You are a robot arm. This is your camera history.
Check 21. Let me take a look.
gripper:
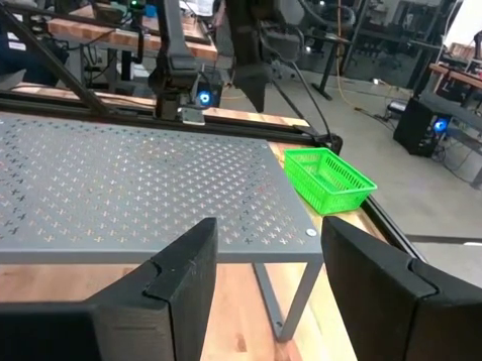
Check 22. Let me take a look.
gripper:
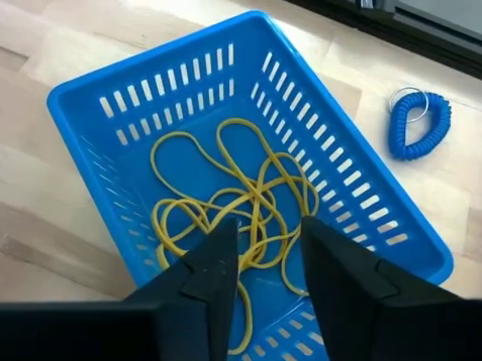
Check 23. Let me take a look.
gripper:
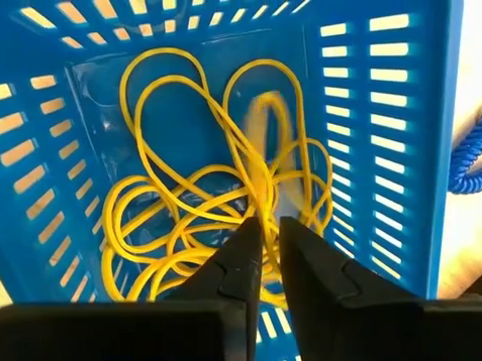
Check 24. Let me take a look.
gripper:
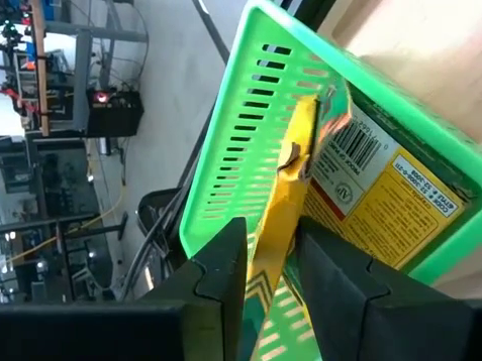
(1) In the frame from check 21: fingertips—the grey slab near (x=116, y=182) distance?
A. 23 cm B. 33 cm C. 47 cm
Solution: A. 23 cm
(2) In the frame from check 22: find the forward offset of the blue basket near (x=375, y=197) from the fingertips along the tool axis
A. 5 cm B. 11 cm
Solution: A. 5 cm
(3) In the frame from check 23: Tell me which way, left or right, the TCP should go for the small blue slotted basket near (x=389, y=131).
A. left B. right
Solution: B. right
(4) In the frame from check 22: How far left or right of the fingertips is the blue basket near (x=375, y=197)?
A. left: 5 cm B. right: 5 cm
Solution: B. right: 5 cm
